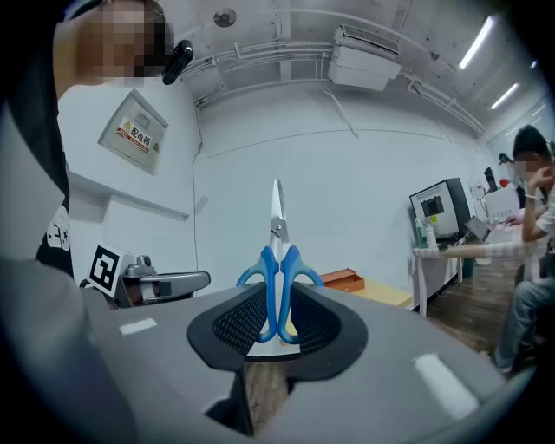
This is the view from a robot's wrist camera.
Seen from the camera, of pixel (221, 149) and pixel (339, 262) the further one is pixel (221, 149).
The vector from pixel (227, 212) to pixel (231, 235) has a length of 8 inches.
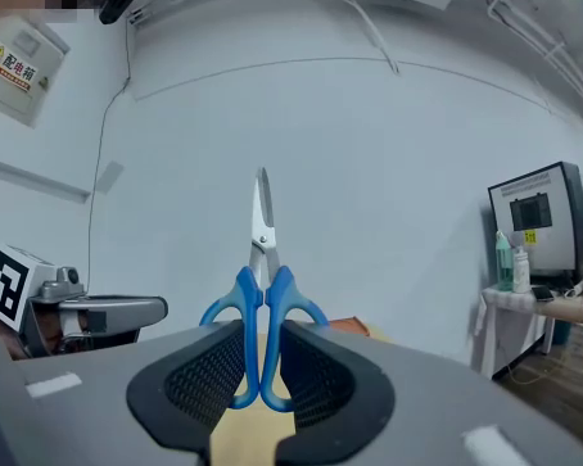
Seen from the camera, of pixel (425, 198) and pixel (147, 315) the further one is pixel (425, 198).
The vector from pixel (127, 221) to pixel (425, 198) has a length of 60 inches.
